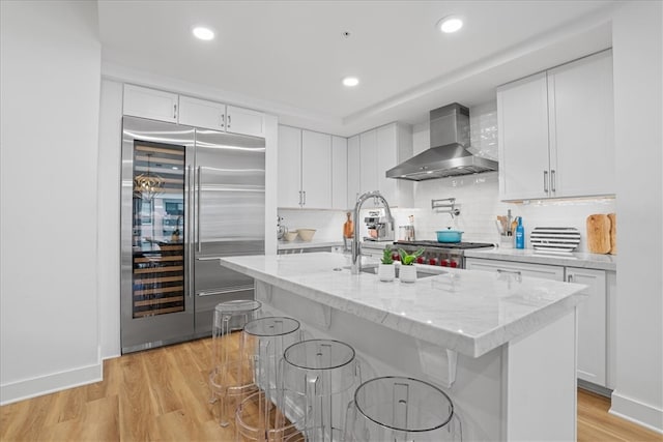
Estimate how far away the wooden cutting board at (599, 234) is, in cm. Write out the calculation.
Opposite edges: (599, 213), (599, 254)
Real span ≈ 33.2 cm
Span in pixels = 254 - 213 = 41 px
Focal length ≈ 330 px
Distance from the camera = focal length * real span / span in pixels = 330 * 33.2 / 41 = 267.2 cm
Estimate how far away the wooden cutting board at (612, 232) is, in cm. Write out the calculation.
Opposite edges: (612, 213), (614, 254)
Real span ≈ 33.2 cm
Span in pixels = sqrt((614 - 612)^2 + (254 - 213)^2) = 41 px
Distance from the camera = focal length * real span / span in pixels = 330 * 33.2 / 41 = 267.2 cm
